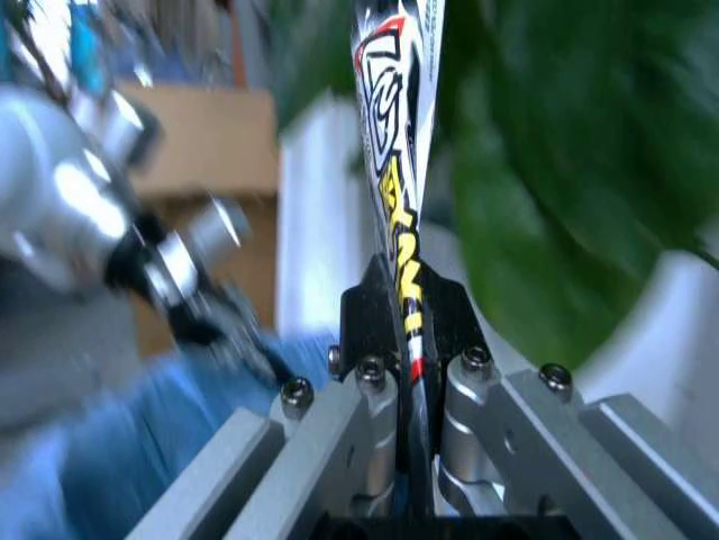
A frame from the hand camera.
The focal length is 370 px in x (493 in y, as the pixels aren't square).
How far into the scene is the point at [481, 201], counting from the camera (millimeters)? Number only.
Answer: 284
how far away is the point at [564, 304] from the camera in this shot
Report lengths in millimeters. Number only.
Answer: 261
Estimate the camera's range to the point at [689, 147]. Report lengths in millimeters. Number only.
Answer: 177
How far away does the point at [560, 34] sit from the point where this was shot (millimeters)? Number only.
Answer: 234
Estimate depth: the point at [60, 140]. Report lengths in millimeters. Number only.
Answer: 313
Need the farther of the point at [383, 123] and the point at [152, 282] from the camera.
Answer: point at [152, 282]
